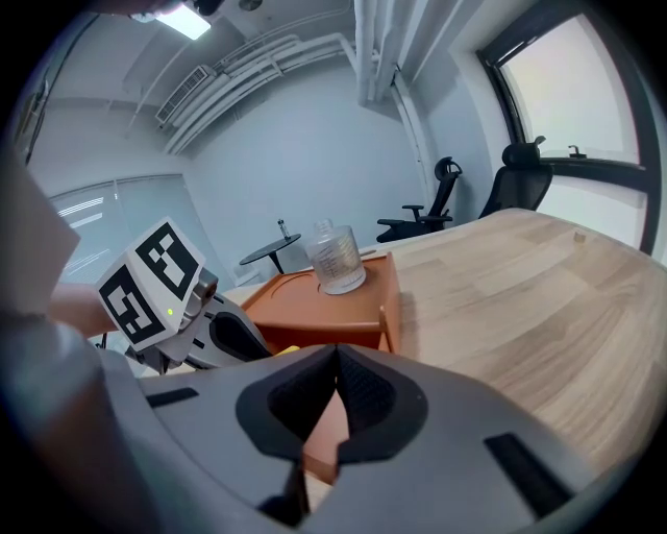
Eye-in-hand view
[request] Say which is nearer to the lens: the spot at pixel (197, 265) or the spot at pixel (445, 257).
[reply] spot at pixel (197, 265)
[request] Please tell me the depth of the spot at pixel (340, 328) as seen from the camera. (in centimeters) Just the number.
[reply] 15.1
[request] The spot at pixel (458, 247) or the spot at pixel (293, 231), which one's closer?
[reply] spot at pixel (458, 247)
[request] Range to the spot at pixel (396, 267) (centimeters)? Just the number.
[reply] 35.2
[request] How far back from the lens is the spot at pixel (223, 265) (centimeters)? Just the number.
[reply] 229.1
